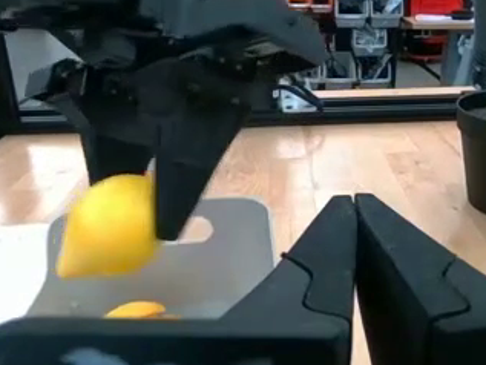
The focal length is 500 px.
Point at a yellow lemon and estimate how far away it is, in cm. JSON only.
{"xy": [111, 243], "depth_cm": 22.2}
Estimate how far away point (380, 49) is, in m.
2.255
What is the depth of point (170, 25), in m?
0.238
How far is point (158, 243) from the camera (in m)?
0.236
